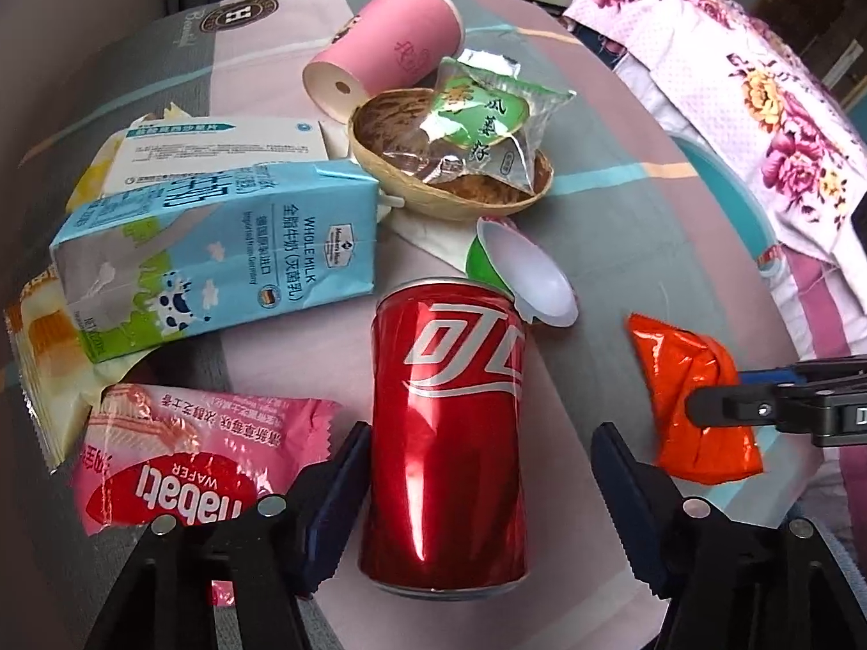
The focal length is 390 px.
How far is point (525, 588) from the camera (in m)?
0.137
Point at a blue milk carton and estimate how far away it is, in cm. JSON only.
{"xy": [218, 262], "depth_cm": 10.6}
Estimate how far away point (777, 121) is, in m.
0.410
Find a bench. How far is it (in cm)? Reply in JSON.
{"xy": [621, 185], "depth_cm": 24.7}
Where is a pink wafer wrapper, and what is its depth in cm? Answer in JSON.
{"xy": [192, 460], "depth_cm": 9.3}
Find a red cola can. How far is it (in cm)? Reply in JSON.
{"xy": [448, 441], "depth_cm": 10.1}
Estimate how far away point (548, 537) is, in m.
0.149
